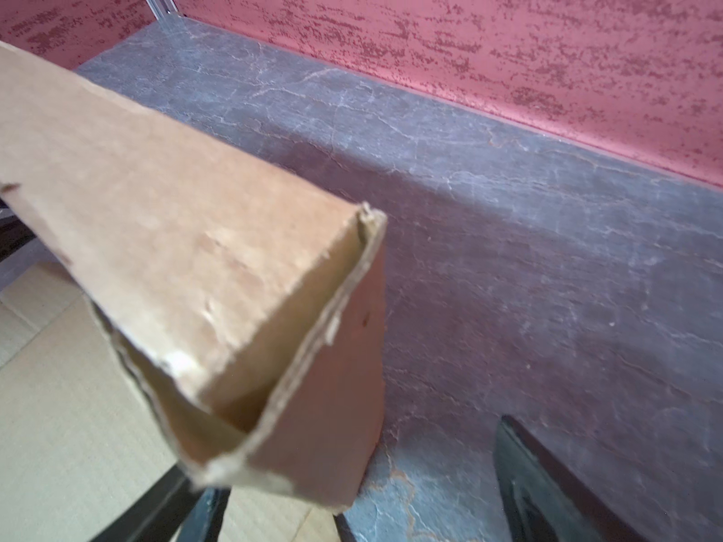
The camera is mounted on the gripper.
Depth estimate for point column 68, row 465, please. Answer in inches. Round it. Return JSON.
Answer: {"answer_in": 8}
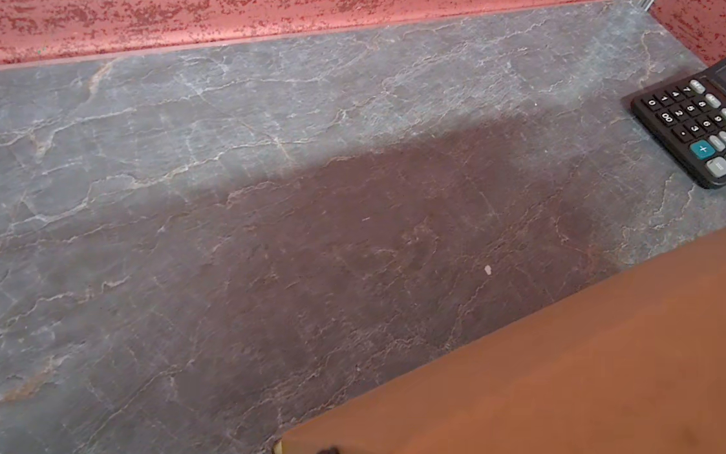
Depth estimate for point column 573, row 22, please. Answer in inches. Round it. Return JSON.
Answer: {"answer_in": 22}
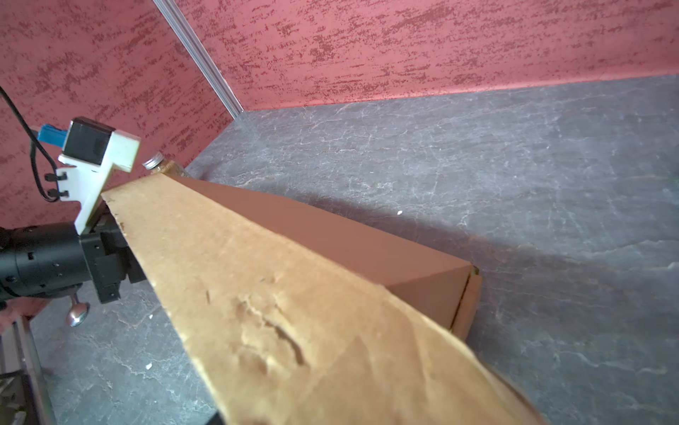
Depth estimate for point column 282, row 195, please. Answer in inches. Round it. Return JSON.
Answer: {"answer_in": 18}
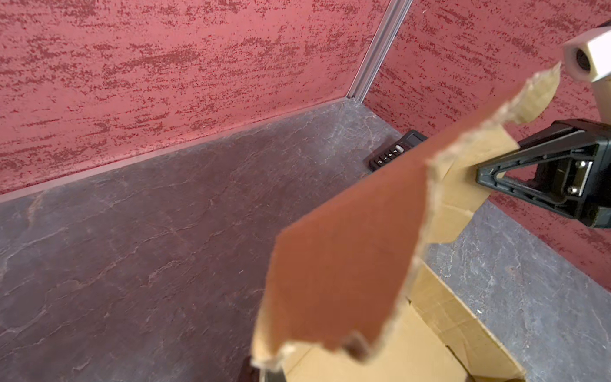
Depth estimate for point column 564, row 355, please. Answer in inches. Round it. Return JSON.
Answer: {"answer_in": 17}
